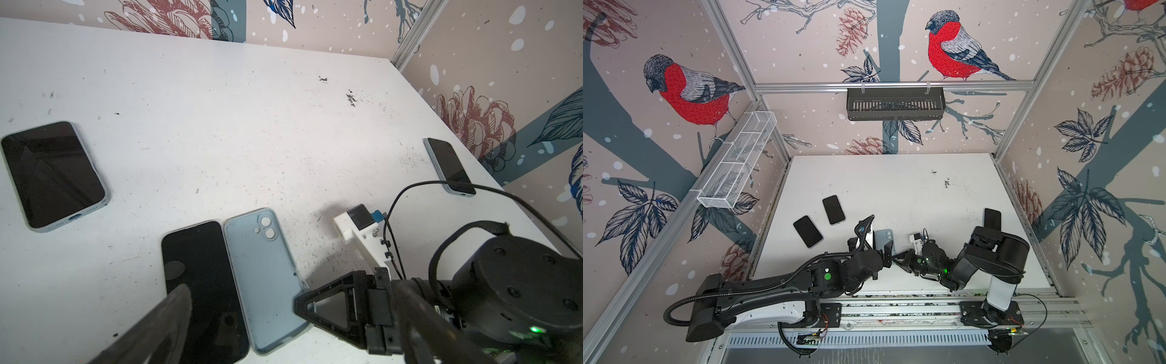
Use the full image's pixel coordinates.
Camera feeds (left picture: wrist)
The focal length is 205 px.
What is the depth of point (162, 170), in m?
0.30
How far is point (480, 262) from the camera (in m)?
0.15
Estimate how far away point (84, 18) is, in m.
0.44
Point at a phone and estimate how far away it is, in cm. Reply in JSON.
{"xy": [202, 284], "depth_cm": 23.6}
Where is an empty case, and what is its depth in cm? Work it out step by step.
Pixel: (268, 284)
Edges: (237, 288), (297, 272)
Apparent size = sqrt((297 - 237)^2 + (288 - 272)^2) = 62 px
Actual size ≈ 7.9 cm
Distance = focal length * actual size / apparent size = 205 * 7.9 / 62 = 26.1 cm
